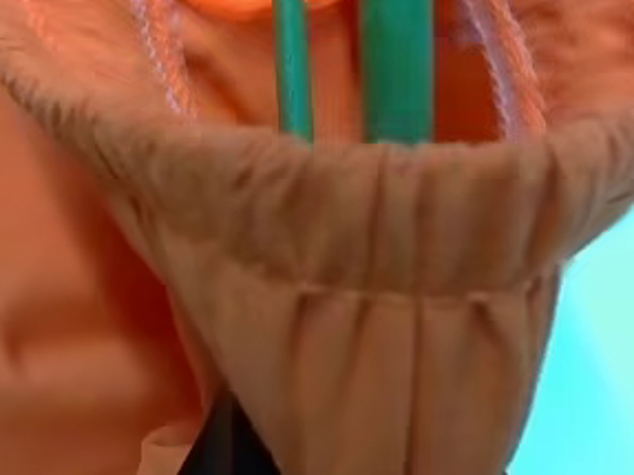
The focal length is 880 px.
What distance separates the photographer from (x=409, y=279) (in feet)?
0.184

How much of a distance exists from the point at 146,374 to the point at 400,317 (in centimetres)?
5.4

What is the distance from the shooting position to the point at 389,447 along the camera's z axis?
5.8 cm

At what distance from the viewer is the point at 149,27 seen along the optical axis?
9.7 cm

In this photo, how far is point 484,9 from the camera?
9.7 cm

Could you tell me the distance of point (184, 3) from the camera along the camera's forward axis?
10.2 cm

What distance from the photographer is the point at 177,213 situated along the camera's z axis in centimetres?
6.0

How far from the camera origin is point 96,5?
0.090 meters

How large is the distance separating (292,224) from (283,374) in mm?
11

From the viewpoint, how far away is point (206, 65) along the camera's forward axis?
10.3cm

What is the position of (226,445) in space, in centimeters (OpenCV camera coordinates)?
(-0.7, 1.6, 6.8)

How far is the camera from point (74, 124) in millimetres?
62

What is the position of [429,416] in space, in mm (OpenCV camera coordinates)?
(7, 12, 58)

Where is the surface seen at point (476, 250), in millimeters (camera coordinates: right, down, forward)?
(10, 1, 56)
